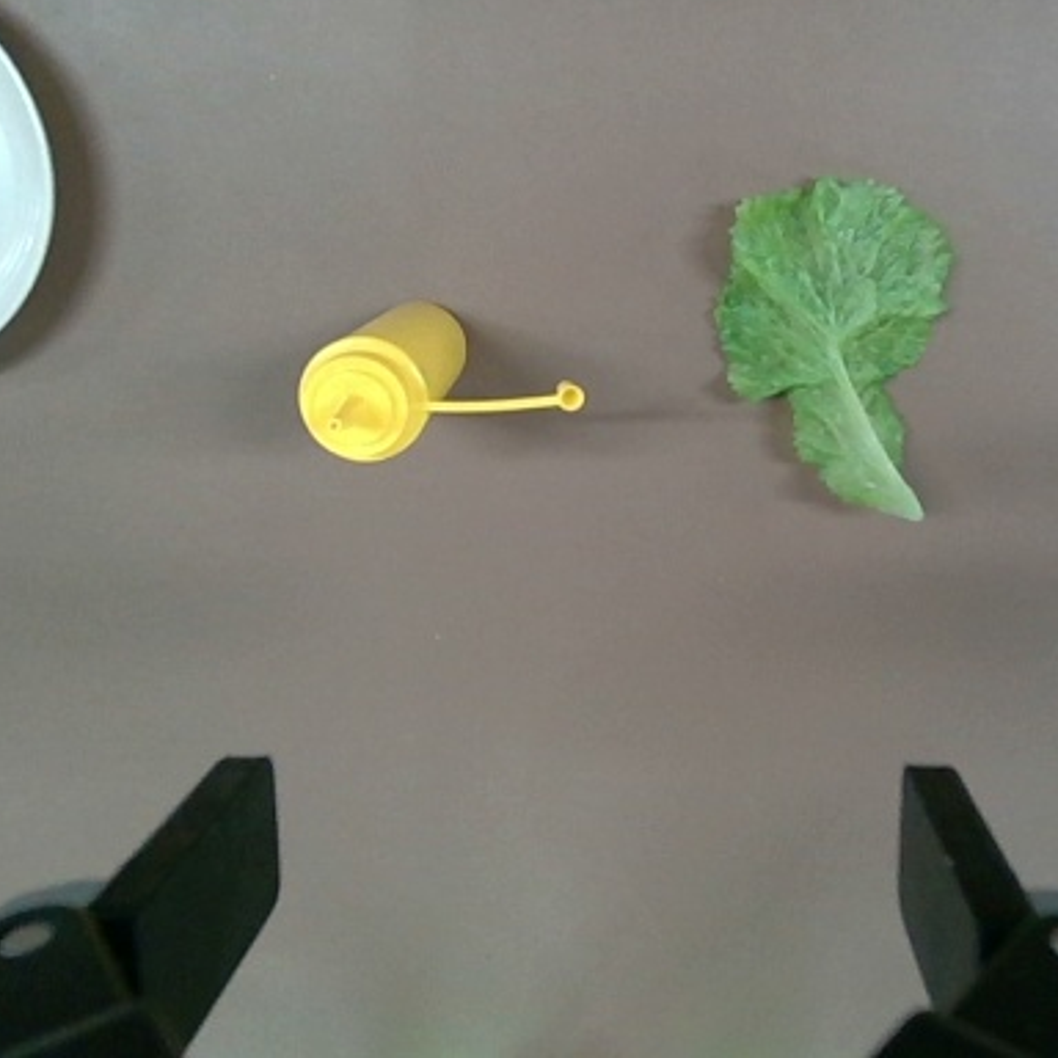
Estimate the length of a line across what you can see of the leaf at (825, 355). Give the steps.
Real size ≈ 13.9 cm
Opposite edges: (813, 463), (847, 181)
Size in the image = √((847 − 813)² + (463 − 181)²) = 284 px
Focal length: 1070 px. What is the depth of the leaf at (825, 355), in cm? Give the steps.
Distance from the camera = focal length × real size ÷ size in the image = 1070 × 13.9 ÷ 284 = 52.4 cm
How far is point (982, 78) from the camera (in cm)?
51.8
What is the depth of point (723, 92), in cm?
51.5
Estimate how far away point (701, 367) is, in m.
0.542
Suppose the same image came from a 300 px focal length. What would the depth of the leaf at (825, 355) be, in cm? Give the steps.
Distance from the camera = focal length × real size ÷ size in the image = 300 × 13.9 ÷ 284 = 14.7 cm
